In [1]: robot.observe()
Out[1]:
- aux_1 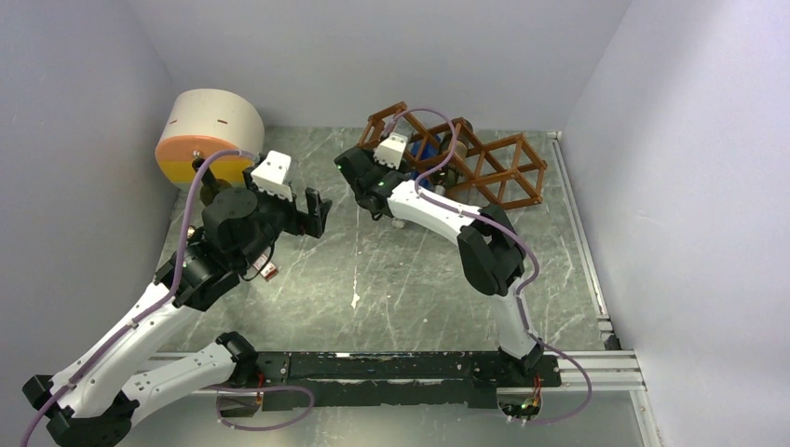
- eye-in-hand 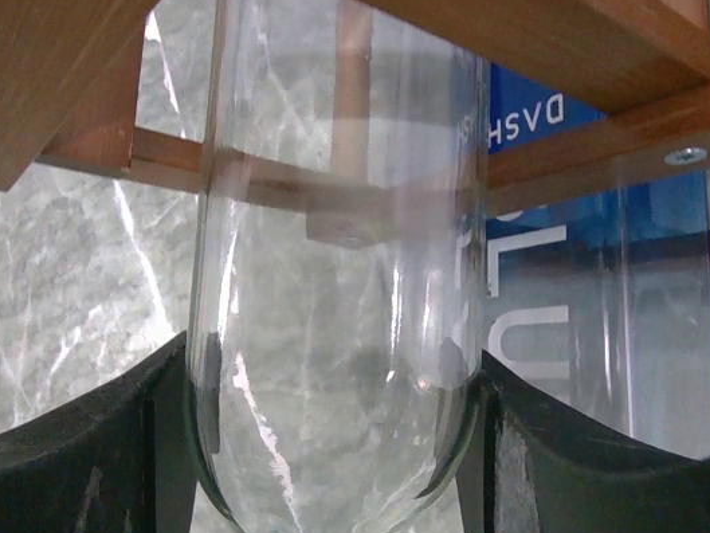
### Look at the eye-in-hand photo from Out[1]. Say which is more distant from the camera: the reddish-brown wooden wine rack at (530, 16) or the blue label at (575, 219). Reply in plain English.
Between the reddish-brown wooden wine rack at (530, 16) and the blue label at (575, 219), the one lying at greater depth is the blue label.

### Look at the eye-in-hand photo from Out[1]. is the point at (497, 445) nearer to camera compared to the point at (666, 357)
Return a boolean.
true

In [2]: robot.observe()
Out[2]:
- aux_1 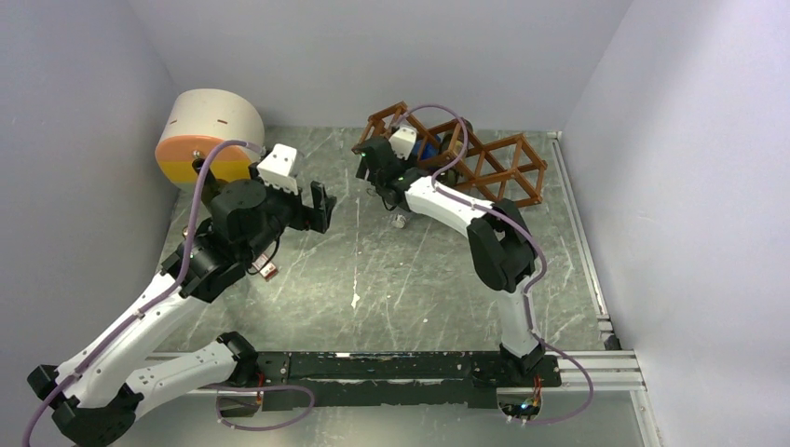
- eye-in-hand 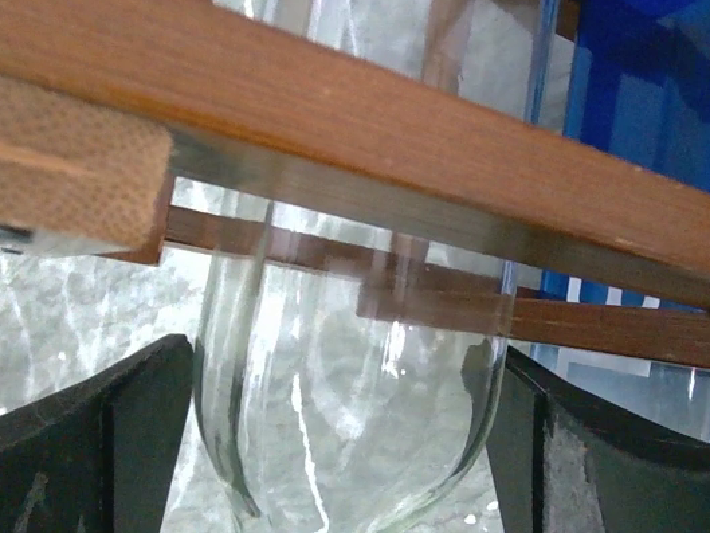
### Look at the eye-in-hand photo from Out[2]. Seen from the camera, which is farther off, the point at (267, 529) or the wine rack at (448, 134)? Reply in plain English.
As for the point at (267, 529) and the wine rack at (448, 134), the farther away is the point at (267, 529).

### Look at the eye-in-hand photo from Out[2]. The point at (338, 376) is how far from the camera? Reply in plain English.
The photo places the point at (338, 376) at a depth of 100 millimetres.

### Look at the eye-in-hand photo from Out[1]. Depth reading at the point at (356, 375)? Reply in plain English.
The point at (356, 375) sits 117 millimetres from the camera.

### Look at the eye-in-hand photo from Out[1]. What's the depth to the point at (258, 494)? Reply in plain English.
The photo places the point at (258, 494) at a depth of 119 millimetres.

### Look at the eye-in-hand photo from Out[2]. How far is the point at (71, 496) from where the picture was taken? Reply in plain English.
The distance from the camera to the point at (71, 496) is 88 millimetres.

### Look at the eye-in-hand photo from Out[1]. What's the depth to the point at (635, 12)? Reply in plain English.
Measured from the camera, the point at (635, 12) is 88 millimetres away.

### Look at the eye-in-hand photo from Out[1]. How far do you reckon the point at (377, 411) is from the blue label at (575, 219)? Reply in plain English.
A string stretched from the point at (377, 411) to the blue label at (575, 219) would measure 86 millimetres.

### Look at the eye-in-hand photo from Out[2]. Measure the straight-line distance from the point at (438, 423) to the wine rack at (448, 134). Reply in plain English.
The 3D distance between the point at (438, 423) and the wine rack at (448, 134) comes to 70 millimetres.

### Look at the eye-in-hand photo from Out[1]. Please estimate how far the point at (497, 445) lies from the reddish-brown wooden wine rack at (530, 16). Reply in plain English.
The direct distance between the point at (497, 445) and the reddish-brown wooden wine rack at (530, 16) works out to 69 millimetres.

